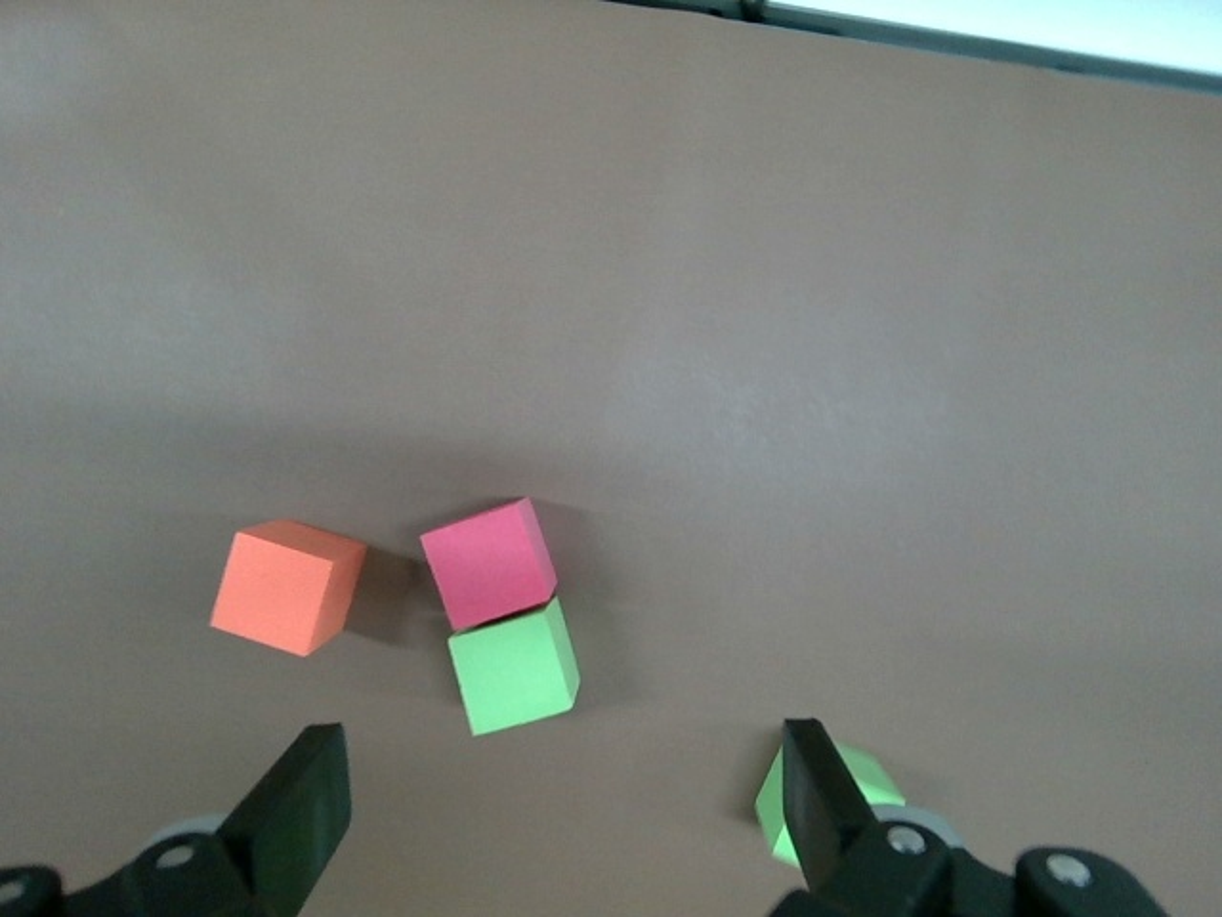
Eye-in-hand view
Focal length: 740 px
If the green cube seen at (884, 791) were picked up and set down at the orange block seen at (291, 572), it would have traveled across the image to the left.
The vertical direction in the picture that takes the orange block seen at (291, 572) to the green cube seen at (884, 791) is down.
